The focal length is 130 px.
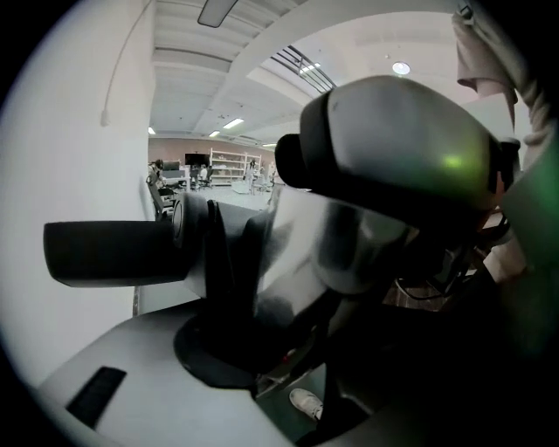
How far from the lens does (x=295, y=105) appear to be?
216.5 centimetres

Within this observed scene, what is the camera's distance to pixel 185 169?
3.762m

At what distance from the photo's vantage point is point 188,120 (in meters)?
3.480
